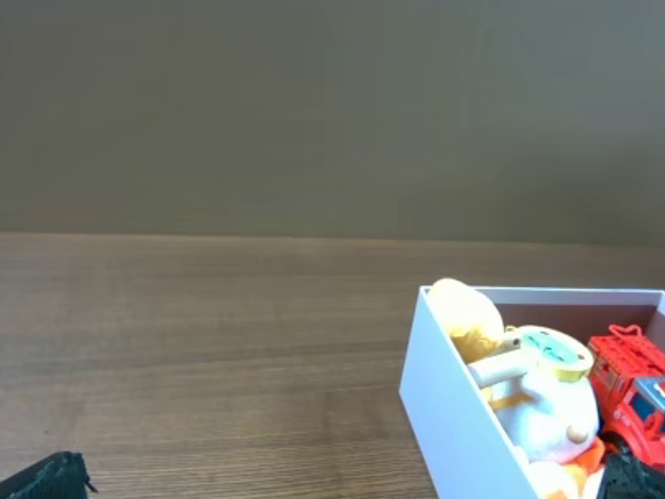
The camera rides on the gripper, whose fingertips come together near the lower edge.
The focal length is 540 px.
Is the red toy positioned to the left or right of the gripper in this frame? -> Looks like right.
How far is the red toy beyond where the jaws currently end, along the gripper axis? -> Looks like 0.178 m.
